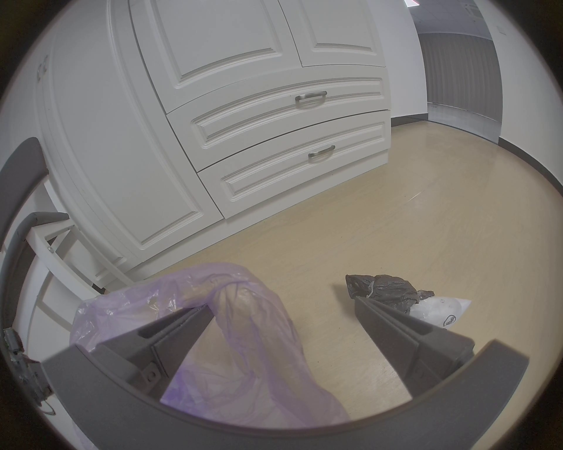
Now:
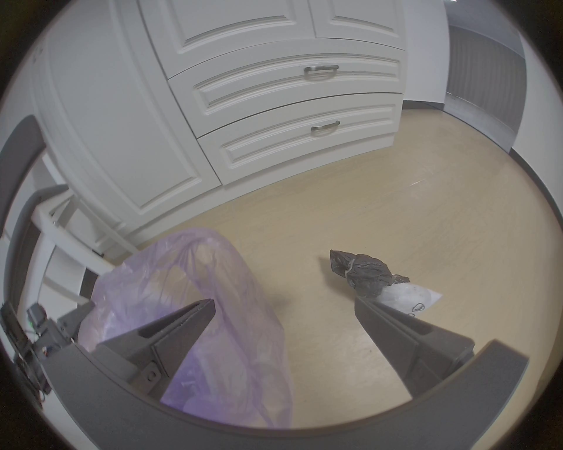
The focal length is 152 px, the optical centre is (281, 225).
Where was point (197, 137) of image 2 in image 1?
[197, 171]
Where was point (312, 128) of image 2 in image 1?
[309, 155]
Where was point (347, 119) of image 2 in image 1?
[341, 143]
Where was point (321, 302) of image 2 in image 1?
[342, 333]
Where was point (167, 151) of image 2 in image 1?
[168, 185]
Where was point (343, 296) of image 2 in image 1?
hidden
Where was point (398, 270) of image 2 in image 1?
[421, 285]
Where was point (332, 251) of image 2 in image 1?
[347, 276]
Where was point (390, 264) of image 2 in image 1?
[412, 281]
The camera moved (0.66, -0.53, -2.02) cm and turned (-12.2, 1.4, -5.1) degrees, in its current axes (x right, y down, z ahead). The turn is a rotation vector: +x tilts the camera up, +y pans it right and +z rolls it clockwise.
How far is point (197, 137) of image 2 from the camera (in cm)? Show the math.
In image 1: (197, 171)
Lens distortion: too large to triangulate
Depth by eye ≈ 35.9 cm
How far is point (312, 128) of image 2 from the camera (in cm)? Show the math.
In image 1: (309, 155)
Lens distortion: too large to triangulate
Depth by eye ≈ 43.7 cm
